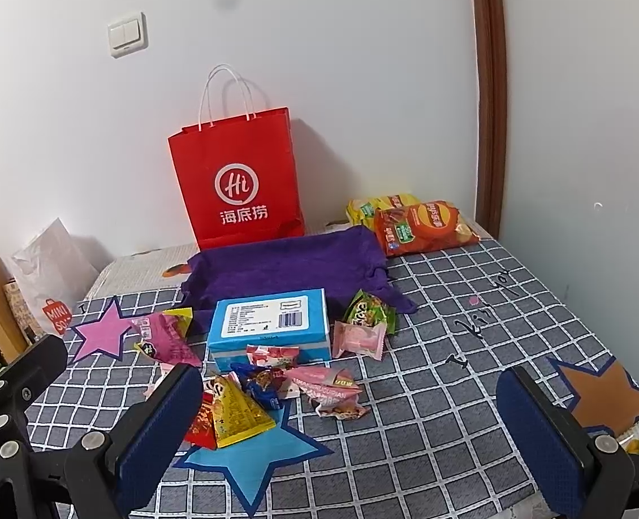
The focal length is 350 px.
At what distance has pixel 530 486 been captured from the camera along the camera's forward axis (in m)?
0.240

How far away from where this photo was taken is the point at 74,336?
0.536 metres

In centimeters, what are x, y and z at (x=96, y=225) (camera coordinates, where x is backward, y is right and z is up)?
(-74.8, -56.7, 8.8)

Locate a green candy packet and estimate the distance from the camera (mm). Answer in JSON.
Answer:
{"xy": [368, 310], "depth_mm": 463}

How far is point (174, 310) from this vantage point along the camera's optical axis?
0.498 m

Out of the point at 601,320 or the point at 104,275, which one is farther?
the point at 104,275

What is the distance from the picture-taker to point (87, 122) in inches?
24.70

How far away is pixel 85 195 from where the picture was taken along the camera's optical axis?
708 mm

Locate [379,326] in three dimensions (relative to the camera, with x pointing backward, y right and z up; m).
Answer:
(-0.453, 0.079, -0.089)

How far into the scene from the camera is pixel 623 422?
0.255 m

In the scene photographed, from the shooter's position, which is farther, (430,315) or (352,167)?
(352,167)

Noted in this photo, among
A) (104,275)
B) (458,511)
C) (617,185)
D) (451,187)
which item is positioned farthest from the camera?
(451,187)

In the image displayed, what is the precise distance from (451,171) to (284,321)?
1.984ft

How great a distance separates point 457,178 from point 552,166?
0.900ft

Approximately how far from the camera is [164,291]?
2.038 feet

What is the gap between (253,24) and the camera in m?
0.589

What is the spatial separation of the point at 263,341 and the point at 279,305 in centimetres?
6.0

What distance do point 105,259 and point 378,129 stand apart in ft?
2.483
